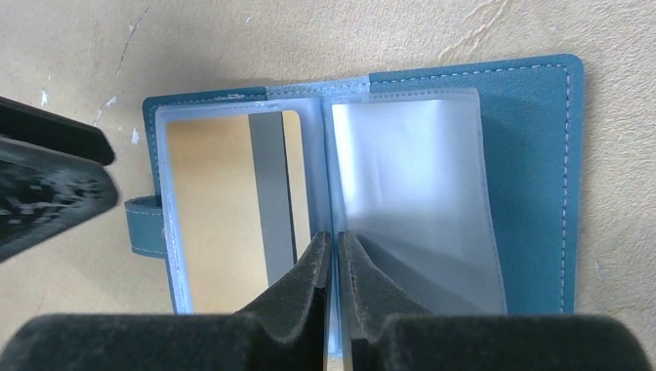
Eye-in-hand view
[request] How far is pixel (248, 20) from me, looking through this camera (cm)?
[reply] 15.9 cm
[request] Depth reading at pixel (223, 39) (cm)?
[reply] 16.6 cm
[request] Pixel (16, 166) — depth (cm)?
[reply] 10.3 cm
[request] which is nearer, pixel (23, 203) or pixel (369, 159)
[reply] Pixel (23, 203)
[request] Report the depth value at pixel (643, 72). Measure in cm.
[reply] 10.5 cm
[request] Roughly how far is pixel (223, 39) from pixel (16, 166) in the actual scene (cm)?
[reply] 8.8 cm
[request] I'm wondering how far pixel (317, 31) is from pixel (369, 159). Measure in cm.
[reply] 5.0 cm
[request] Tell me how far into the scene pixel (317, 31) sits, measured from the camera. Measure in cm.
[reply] 14.6 cm
